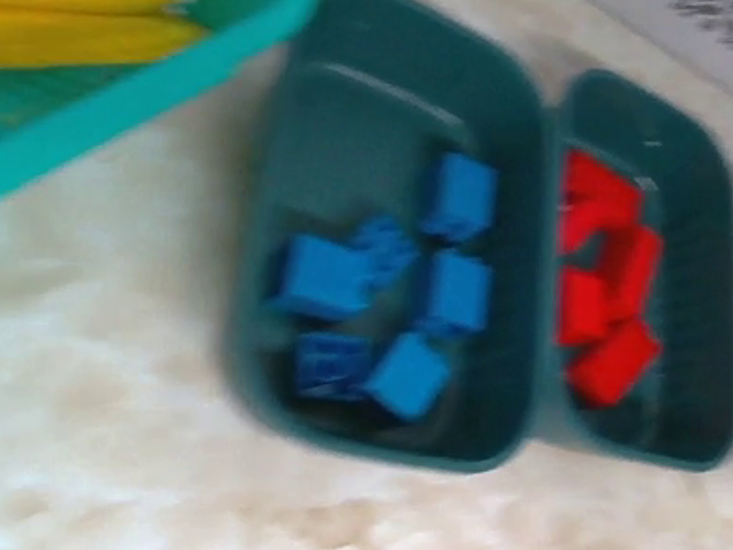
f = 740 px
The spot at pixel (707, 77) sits 0.635 meters from the camera.
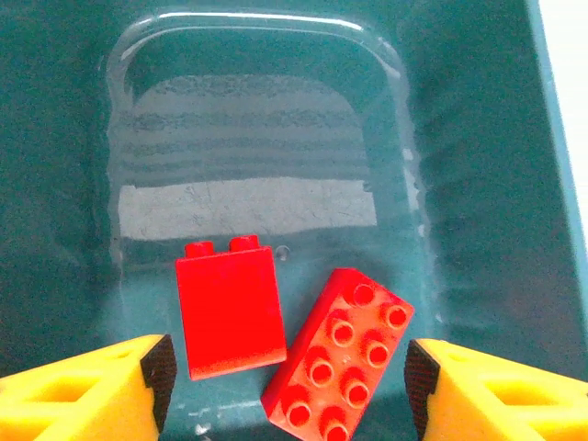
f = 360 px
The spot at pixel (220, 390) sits 0.141 meters from the camera.
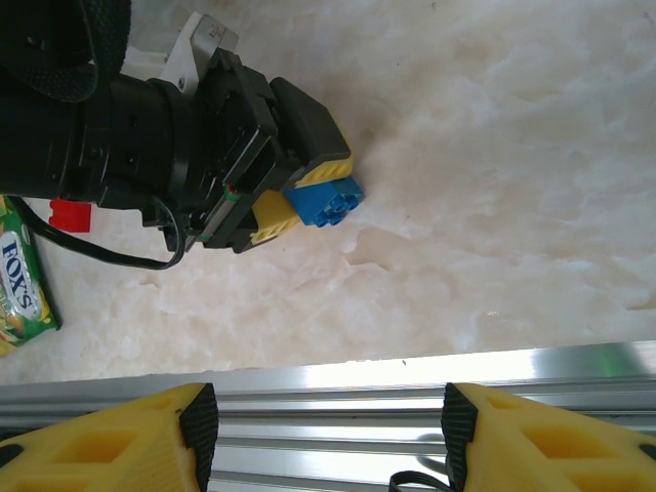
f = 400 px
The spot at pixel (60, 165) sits 0.147 meters from the camera.
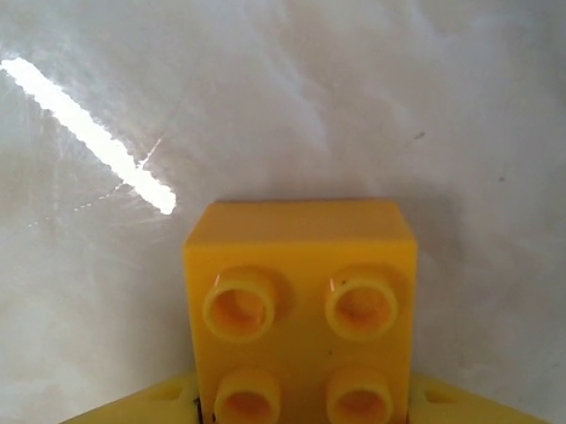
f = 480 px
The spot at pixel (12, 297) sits 0.091 meters from the camera.
